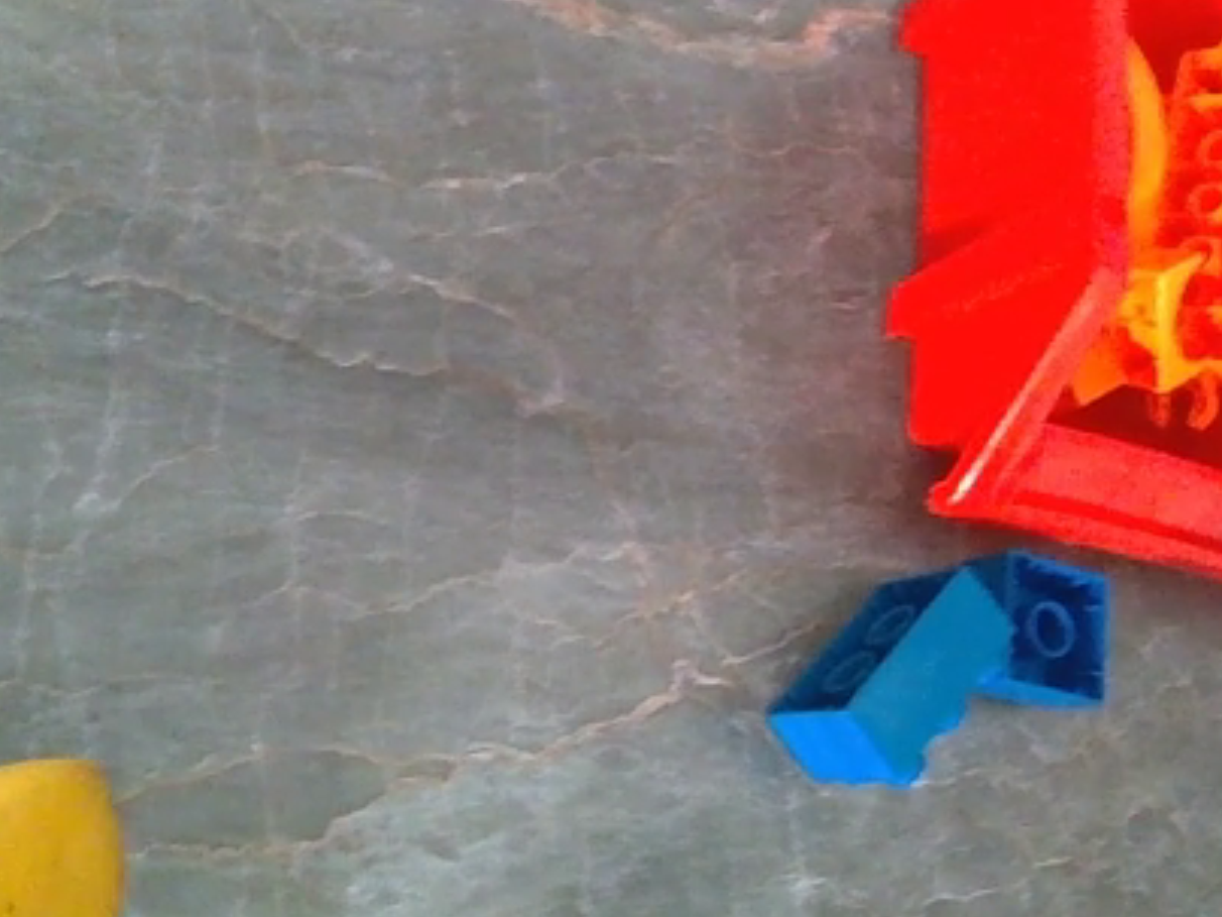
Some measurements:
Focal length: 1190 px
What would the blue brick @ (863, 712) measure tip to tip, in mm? 56
